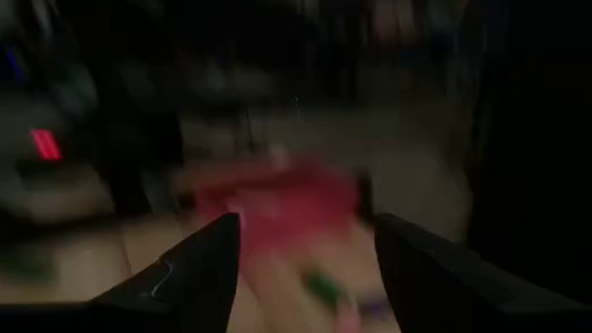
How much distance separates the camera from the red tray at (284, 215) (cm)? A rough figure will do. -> Maybe 66cm.
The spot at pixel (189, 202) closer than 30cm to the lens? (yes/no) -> no
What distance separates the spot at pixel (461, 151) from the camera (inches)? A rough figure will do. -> Its depth is about 133in.
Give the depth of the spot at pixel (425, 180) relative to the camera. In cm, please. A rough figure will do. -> The depth is 277cm.
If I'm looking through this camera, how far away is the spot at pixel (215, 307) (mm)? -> I'd estimate 78mm.
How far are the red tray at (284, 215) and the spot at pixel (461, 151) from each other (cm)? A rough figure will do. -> About 312cm, straight-line.
